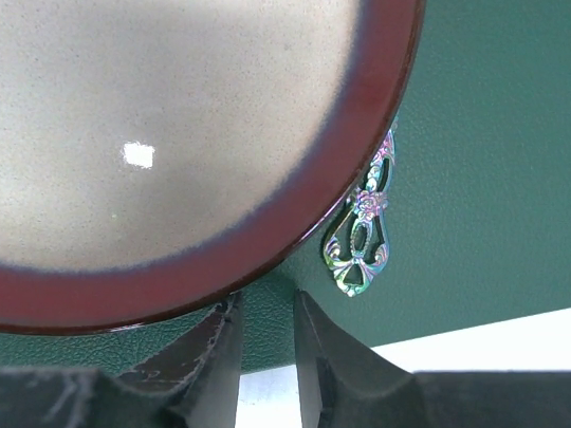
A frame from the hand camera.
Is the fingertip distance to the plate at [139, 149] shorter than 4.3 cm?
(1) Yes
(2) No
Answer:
(2)
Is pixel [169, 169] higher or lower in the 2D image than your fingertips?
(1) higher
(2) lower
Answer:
(1)
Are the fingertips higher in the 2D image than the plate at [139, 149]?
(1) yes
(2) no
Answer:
(2)
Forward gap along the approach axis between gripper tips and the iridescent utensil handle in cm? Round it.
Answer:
3 cm.
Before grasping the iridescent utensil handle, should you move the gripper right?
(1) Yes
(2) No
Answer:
(1)
